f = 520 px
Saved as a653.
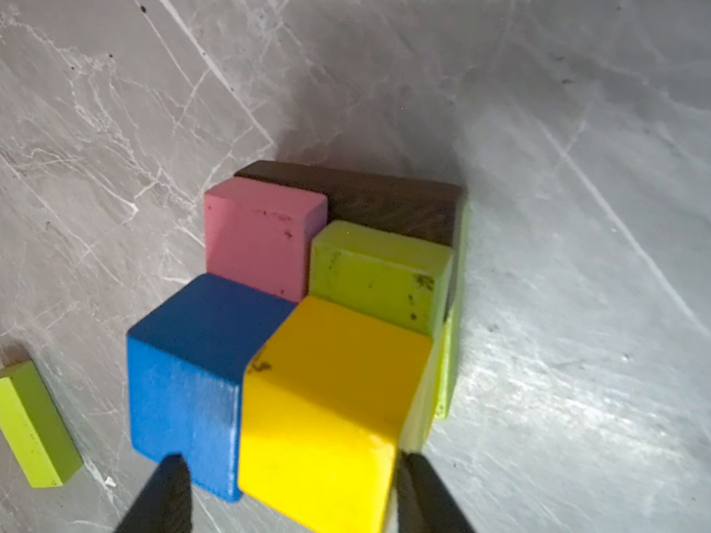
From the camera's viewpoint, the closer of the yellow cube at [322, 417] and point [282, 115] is the yellow cube at [322, 417].
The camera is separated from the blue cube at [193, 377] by ten centimetres.
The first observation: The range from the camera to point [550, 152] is fourteen centimetres.
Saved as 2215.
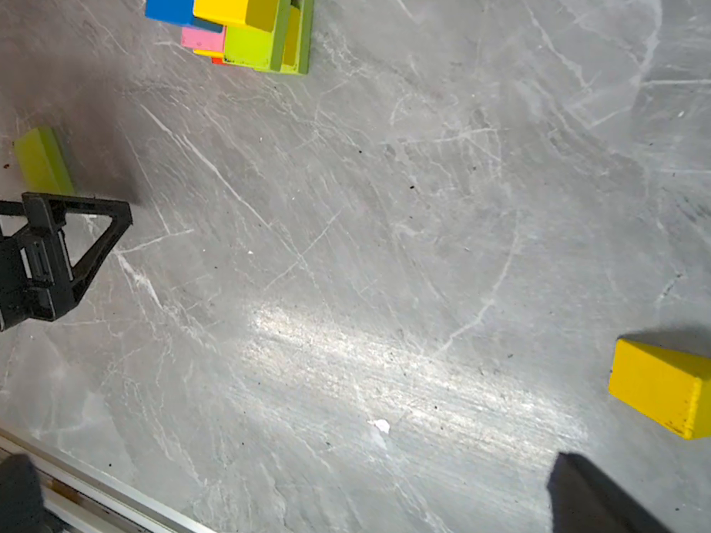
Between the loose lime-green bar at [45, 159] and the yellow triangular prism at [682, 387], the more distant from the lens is the loose lime-green bar.
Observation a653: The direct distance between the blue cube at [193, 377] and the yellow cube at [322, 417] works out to three centimetres.
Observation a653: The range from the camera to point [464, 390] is seventeen centimetres.
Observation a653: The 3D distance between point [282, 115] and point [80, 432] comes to twenty centimetres.
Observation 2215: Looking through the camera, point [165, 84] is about thirty-three centimetres away.
